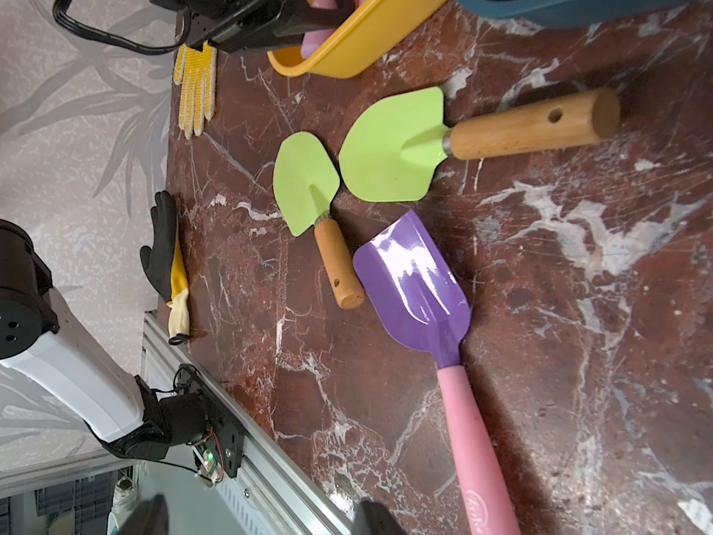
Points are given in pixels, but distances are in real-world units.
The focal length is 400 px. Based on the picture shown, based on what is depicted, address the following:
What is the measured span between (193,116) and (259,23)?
38.3cm

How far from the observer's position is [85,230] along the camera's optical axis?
25.68 inches

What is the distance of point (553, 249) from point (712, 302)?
65 millimetres

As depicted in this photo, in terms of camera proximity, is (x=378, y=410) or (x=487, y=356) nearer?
(x=487, y=356)

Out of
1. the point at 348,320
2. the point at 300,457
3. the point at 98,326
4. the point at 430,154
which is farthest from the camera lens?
the point at 98,326

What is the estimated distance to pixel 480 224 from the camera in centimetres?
28.8

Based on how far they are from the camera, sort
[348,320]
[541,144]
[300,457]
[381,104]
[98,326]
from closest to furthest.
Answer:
[541,144], [381,104], [348,320], [300,457], [98,326]

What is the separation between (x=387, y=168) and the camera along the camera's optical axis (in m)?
0.333

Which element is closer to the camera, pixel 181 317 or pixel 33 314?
pixel 33 314

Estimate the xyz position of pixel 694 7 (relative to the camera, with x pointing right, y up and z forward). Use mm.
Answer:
(142, 106, 226)

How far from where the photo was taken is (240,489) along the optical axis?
1.580 feet

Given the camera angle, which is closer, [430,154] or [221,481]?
[430,154]

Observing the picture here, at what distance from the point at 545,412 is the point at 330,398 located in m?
0.179

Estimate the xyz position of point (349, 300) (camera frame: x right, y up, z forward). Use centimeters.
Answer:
(-0.8, -2.4, 32.0)

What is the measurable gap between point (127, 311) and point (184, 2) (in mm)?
655

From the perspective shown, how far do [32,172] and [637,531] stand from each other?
803 millimetres

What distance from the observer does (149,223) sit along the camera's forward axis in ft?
2.401

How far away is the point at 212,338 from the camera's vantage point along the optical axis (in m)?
0.546

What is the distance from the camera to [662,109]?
0.760 feet

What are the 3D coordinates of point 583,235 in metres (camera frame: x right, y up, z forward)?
(0.115, 0.015, 0.251)

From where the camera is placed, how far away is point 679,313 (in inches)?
8.88

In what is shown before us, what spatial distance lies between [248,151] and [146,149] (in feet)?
1.151

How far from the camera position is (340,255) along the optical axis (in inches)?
13.28
